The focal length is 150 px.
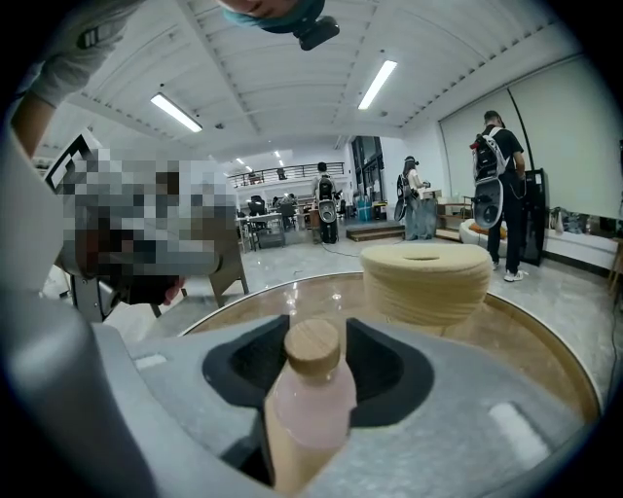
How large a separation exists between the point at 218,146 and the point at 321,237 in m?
3.71

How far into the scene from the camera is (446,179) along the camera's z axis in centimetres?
247.0

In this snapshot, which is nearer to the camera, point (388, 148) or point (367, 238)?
point (367, 238)

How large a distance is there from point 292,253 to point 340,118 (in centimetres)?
343.7

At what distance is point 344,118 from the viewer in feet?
9.61

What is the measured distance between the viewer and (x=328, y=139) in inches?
201.27

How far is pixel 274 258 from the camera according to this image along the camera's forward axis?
2579 mm

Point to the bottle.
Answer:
[309, 399]

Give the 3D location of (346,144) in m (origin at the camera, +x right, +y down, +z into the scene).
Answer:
(1.251, -4.091, 5.249)

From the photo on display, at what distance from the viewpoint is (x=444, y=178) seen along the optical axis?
251.7 centimetres

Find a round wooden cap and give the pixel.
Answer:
(311, 348)

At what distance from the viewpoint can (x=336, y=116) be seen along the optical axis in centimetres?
282.7

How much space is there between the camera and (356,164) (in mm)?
5639

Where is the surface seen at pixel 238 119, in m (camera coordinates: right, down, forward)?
(-1.701, -2.753, 2.404)

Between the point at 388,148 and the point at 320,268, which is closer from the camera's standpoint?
the point at 320,268

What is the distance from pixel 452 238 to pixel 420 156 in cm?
239.2

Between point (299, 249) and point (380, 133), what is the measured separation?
12.799 feet

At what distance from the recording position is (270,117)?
2634mm
